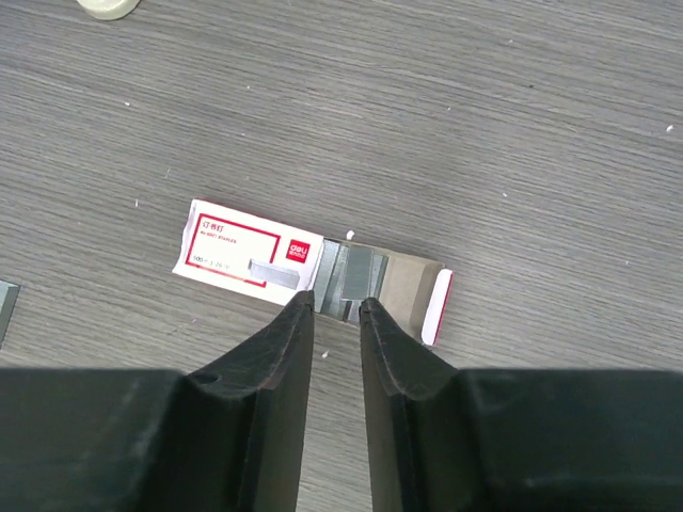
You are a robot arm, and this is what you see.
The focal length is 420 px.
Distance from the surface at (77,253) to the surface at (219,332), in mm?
about 88 mm
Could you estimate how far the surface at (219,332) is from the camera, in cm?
about 21.4 cm
